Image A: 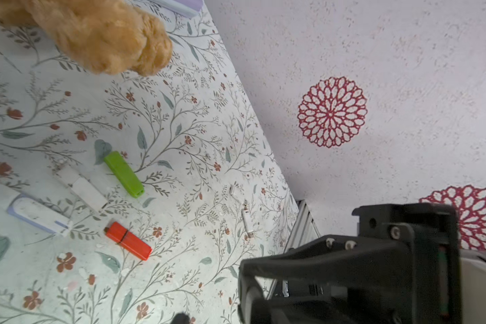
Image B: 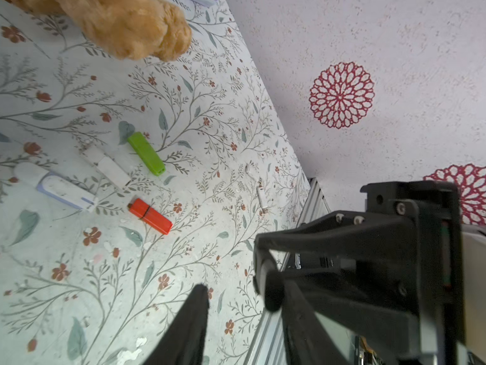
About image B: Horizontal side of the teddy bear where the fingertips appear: right
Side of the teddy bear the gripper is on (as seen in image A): right
